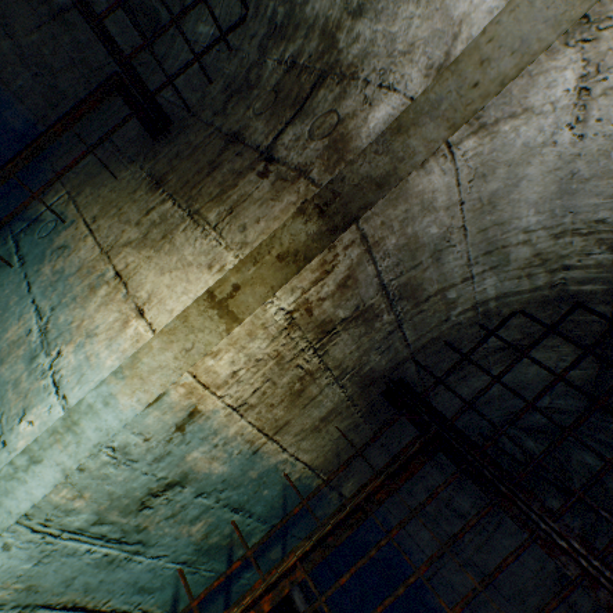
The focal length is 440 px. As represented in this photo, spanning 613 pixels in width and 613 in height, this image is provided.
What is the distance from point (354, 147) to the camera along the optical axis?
1.35 metres

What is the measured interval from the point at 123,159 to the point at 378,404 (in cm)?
165

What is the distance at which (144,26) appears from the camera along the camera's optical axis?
14.7 feet

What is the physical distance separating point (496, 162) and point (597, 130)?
0.25 m

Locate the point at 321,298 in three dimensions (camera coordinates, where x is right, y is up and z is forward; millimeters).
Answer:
(46, 22, 1444)

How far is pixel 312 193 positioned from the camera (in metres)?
1.37

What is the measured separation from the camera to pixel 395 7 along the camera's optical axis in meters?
1.36

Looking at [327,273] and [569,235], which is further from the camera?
[569,235]

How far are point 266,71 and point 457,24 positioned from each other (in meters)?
0.82

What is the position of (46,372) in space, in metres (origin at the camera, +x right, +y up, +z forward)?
(-0.84, -0.22, 1.38)

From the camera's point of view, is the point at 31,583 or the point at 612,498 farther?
the point at 612,498

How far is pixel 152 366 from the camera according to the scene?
1.27 metres

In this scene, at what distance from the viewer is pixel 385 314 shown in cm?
167

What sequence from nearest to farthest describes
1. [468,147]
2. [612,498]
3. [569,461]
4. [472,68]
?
[472,68] → [468,147] → [612,498] → [569,461]

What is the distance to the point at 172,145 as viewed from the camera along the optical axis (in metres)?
1.95

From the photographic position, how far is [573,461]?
369 cm

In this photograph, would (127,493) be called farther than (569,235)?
No

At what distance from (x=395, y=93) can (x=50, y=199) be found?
1758 mm

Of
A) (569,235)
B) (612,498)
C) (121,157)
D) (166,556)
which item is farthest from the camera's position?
(612,498)

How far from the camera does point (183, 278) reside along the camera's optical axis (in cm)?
138

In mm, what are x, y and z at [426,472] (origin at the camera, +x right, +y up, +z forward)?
(1488, -2085, 5465)

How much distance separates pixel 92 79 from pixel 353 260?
16.0 feet

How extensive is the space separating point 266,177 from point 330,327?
546 millimetres
